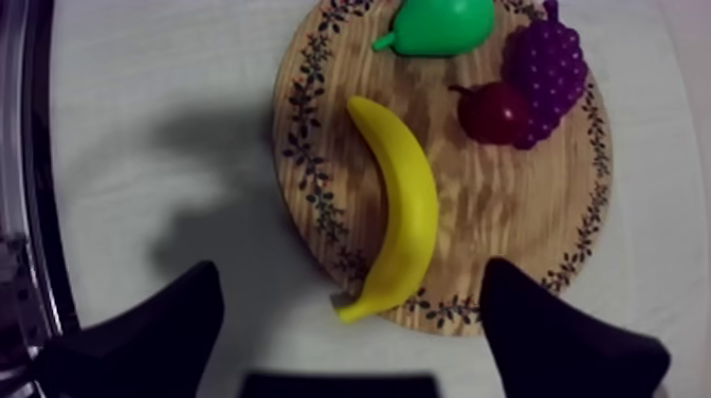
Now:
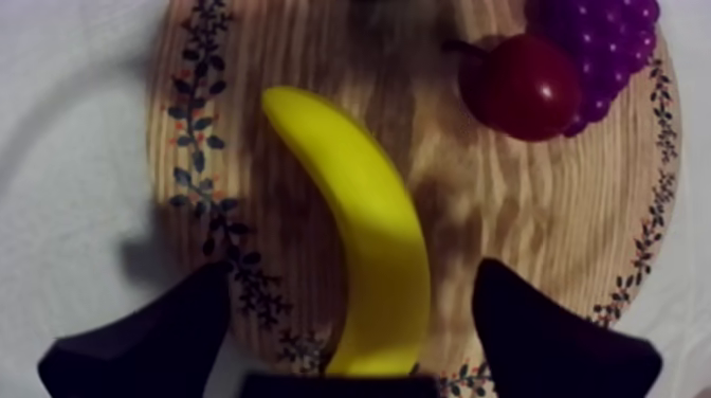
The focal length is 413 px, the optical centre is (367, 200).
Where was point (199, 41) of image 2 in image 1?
[310, 63]
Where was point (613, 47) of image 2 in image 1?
[552, 91]
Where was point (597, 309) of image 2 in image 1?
[550, 274]
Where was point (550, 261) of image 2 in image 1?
[514, 233]
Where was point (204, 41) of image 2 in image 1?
[313, 64]
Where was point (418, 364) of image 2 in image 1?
[424, 289]
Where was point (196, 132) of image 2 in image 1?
[303, 115]
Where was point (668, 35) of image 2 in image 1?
[606, 93]
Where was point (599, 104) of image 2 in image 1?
[544, 127]
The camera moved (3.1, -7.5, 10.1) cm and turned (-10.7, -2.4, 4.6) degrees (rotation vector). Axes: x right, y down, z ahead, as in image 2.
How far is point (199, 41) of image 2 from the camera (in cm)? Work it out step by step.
In image 1: (310, 63)
Lens distortion: too large to triangulate
Estimated depth ≈ 14.8 cm
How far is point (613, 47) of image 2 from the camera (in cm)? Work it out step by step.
In image 1: (552, 91)
Lens distortion: too large to triangulate
Estimated depth ≈ 15.6 cm
